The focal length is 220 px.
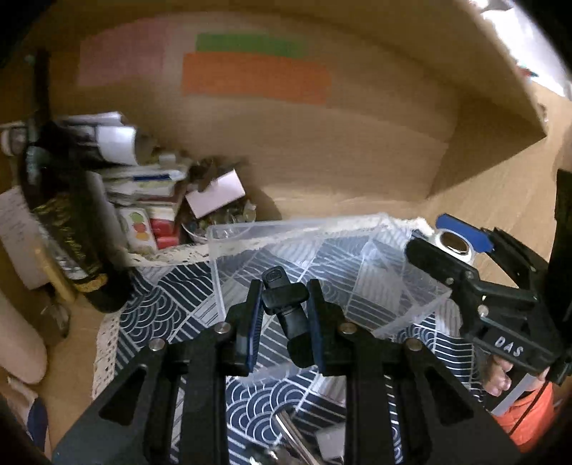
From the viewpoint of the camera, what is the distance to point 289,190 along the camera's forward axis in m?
0.370

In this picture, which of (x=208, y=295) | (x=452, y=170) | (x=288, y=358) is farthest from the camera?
(x=452, y=170)

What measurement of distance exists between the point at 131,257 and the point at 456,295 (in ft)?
1.048

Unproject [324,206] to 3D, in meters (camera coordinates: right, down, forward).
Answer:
(0.075, -0.046, 0.411)

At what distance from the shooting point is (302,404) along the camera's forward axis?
0.162 meters

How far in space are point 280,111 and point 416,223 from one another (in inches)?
14.77

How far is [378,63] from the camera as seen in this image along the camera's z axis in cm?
24.2

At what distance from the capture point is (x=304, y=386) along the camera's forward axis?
0.578 ft

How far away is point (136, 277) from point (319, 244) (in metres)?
0.272

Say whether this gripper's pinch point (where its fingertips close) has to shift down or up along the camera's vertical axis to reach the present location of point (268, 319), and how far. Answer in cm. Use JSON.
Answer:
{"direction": "down", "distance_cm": 6.3}

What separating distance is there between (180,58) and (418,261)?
13.25 inches

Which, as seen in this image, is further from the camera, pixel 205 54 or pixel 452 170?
pixel 452 170

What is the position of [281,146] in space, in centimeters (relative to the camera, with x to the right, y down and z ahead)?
(-0.6, -12.8, 31.5)

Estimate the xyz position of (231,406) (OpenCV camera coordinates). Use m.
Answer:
(-0.049, 0.161, 0.149)

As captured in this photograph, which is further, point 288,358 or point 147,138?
point 147,138

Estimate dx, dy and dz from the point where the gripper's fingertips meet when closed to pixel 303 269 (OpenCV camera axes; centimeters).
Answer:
(2.5, 1.9, 17.1)

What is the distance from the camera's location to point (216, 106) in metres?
0.252

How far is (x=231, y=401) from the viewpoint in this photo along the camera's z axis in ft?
0.501

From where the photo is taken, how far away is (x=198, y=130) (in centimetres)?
26.7

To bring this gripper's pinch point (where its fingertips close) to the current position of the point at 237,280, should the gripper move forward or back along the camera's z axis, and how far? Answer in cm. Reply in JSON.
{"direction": "forward", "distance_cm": 13.8}

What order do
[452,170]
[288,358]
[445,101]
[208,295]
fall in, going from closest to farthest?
[288,358]
[208,295]
[445,101]
[452,170]

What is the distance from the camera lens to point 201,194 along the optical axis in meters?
0.256

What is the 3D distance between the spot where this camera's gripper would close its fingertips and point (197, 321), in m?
0.135

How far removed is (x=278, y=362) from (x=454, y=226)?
0.208 metres

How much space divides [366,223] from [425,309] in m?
0.161

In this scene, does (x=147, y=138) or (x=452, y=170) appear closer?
(x=147, y=138)

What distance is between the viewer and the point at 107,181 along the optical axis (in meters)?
0.167
